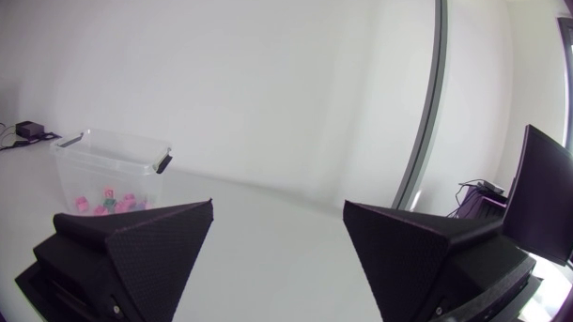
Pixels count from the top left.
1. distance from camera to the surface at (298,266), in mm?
about 436 mm
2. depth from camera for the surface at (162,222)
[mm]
about 64 mm
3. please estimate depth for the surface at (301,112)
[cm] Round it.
about 75 cm
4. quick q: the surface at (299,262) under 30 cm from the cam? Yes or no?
no
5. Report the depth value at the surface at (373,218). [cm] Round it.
about 9 cm
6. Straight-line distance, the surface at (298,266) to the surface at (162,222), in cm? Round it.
about 43 cm
